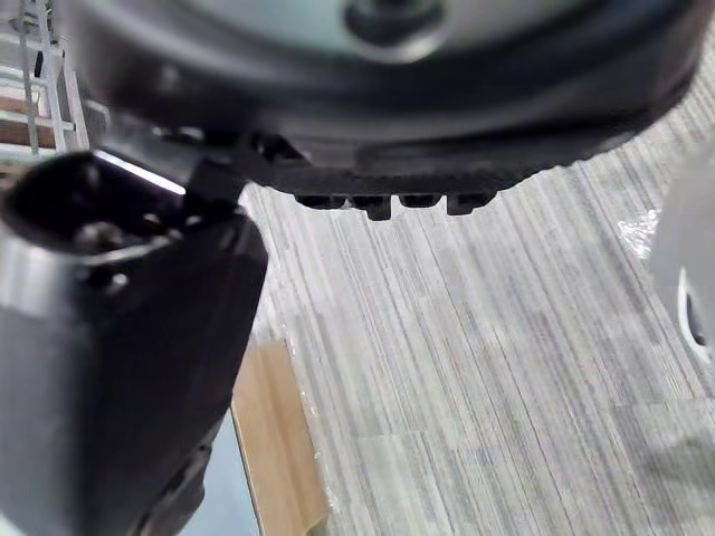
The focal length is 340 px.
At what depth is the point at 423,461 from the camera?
828mm

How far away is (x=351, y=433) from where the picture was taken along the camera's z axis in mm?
980

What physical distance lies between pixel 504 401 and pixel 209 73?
2.468ft

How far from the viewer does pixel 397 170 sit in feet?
0.206

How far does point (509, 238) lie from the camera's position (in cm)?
61.9

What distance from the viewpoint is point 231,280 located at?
0.072 metres

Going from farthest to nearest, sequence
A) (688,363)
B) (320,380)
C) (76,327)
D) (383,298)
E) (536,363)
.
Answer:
(320,380) → (383,298) → (536,363) → (688,363) → (76,327)

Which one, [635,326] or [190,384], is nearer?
[190,384]

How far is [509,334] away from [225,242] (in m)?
0.666

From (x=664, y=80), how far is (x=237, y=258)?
7.9 cm

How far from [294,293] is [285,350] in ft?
0.721

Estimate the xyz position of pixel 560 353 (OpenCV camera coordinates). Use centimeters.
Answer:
(34.0, 14.0, 59.4)

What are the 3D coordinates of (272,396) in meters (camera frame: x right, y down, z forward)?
(-0.307, 0.400, 1.090)

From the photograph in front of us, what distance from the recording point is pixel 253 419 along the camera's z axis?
102.9 cm

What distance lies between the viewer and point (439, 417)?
0.783 meters

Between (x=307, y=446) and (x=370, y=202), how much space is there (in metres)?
1.206

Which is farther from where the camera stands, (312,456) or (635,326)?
(312,456)

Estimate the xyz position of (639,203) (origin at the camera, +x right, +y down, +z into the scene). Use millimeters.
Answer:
(403, -104, 497)

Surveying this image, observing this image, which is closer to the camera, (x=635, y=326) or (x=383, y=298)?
(x=635, y=326)

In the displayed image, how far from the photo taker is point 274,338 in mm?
1157

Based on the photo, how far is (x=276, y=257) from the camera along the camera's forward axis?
108.9 centimetres

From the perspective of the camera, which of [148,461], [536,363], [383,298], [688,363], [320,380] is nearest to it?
[148,461]

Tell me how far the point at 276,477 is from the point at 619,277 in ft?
3.412
